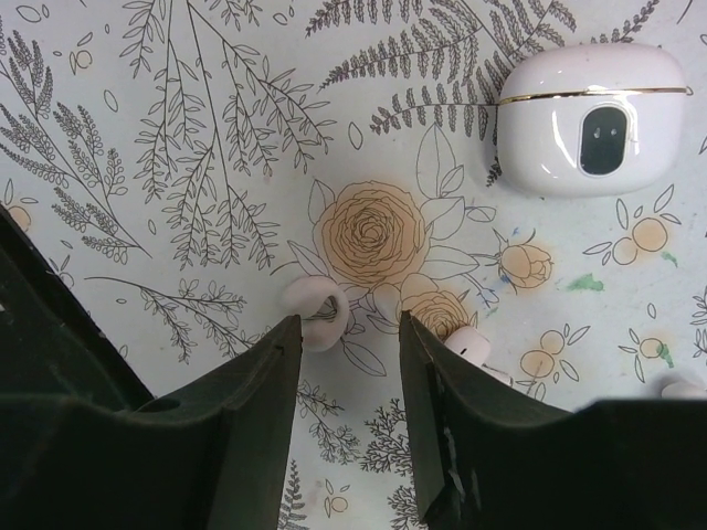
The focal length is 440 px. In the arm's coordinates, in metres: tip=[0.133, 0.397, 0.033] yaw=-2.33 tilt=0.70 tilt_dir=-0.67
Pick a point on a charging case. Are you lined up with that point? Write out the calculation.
Charging case: pixel (590, 113)
Going straight down, the gripper lands at: (354, 311)
Gap right in the picture ≈ 0.070 m
Gap up in the picture ≈ 0.068 m
Picture right, in the arm's axes = (cos(yaw), sin(yaw)) = (cos(-2.33), sin(-2.33)) = (-0.688, -0.725)
Picture up, in the arm's axes = (-sin(yaw), cos(yaw)) = (0.725, -0.688)
Move = gap right × picture right + gap up × picture up = 0.070 × (-0.688, -0.725) + 0.068 × (0.725, -0.688) = (0.001, -0.098) m
Target = tip + move = (0.133, 0.397) + (0.001, -0.098) = (0.134, 0.299) m
Distance to move = √(0.001² + (-0.098)²) = 0.098 m
Lined up (within 0.02 m)? 0.098 ≥ 0.02, so no
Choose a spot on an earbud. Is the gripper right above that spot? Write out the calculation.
Earbud: pixel (307, 293)
Going straight down, the gripper lands at: (354, 311)
Gap right in the picture ≈ -0.017 m
Gap up in the picture ≈ 0.008 m
Picture right, in the arm's axes = (cos(yaw), sin(yaw)) = (cos(-2.33), sin(-2.33)) = (-0.688, -0.725)
Picture up, in the arm's axes = (-sin(yaw), cos(yaw)) = (0.725, -0.688)
Move = gap right × picture right + gap up × picture up = -0.017 × (-0.688, -0.725) + 0.008 × (0.725, -0.688) = (0.017, 0.007) m
Target = tip + move = (0.133, 0.397) + (0.017, 0.007) = (0.150, 0.404) m
Distance to move = √(0.017² + 0.007²) = 0.018 m
Lined up (within 0.02 m)? 0.018 < 0.02, so yes
